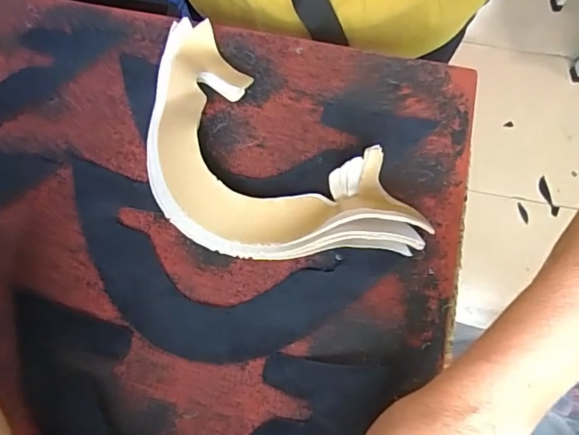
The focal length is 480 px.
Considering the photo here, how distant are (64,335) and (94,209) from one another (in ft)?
0.312

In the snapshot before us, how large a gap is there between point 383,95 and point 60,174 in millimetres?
269

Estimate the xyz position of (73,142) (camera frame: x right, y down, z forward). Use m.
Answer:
(-0.177, -0.062, 0.390)

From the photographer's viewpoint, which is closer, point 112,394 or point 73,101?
point 112,394

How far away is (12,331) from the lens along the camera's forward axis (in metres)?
0.328

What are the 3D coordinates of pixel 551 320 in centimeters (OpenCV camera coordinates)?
(12.9, 5.1, 23.6)

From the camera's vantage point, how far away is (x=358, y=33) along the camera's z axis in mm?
473

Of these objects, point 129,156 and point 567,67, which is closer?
point 129,156

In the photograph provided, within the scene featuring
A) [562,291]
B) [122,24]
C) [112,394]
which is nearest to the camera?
[562,291]

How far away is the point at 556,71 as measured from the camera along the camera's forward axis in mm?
1386

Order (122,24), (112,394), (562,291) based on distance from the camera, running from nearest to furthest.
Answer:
(562,291)
(112,394)
(122,24)

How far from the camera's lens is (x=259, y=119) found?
1.296 ft

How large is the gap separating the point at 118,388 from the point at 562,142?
133.7 cm

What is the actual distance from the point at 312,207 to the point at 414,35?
247 mm

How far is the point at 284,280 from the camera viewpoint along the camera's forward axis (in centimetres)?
33.9

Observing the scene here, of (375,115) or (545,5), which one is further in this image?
(545,5)

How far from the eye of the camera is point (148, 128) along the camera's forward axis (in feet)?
1.275

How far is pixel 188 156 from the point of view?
0.360m

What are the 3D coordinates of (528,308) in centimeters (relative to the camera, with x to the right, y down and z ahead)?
(12.3, 4.7, 24.6)

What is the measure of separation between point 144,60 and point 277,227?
0.201 metres

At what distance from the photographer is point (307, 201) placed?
13.99 inches

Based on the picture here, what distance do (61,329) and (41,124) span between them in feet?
0.576

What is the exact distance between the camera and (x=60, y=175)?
14.91 inches
